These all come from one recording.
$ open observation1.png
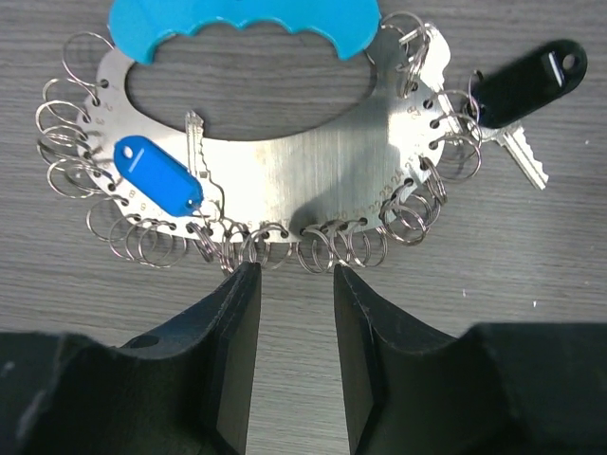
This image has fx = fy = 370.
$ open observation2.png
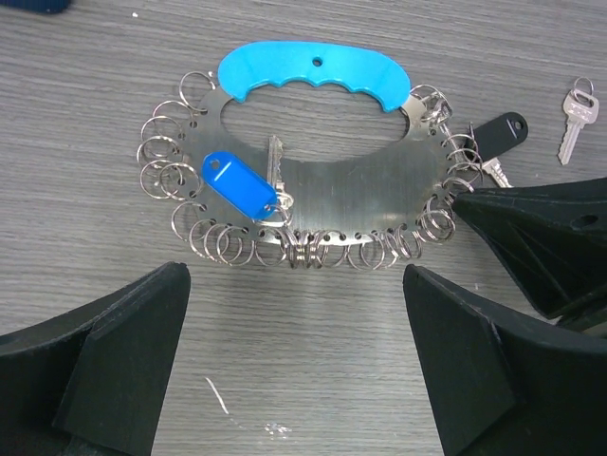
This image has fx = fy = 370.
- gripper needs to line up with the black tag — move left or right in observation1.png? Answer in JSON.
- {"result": "right"}
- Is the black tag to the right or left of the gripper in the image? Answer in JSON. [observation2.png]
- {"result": "right"}
